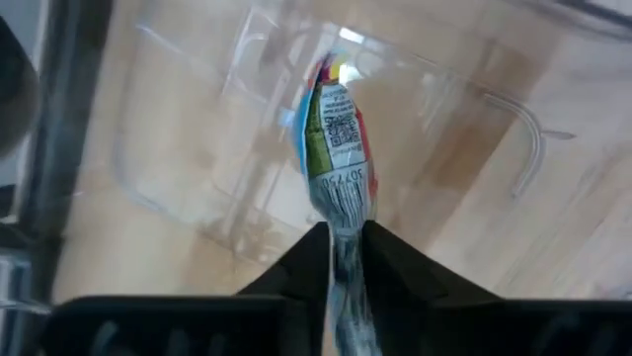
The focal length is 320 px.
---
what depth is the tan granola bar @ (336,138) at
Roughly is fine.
4 inches
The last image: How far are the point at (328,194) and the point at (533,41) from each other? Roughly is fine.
5 inches
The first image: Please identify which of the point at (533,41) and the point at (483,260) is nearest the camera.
The point at (533,41)
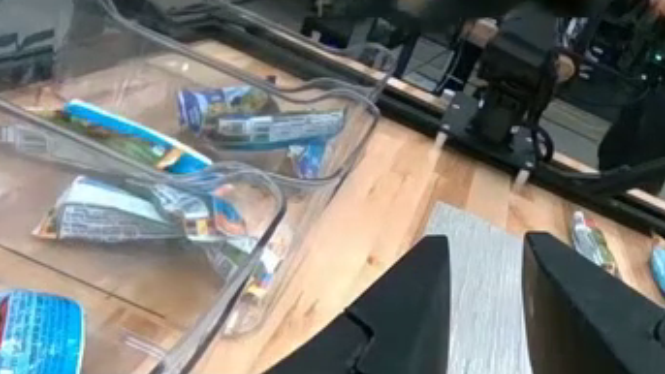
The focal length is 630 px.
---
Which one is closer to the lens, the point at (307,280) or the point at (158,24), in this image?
The point at (307,280)
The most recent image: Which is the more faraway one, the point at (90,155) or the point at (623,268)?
The point at (623,268)
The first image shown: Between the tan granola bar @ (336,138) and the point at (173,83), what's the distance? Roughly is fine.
5 inches
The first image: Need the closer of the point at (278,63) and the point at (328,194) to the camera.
The point at (328,194)
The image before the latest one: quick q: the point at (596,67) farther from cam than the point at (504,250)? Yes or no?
No
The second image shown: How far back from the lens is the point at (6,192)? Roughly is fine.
16 inches
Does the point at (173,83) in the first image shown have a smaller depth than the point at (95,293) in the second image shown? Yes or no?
Yes
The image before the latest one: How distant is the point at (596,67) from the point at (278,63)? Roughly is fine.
6 inches
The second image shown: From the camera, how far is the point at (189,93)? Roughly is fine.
21 inches
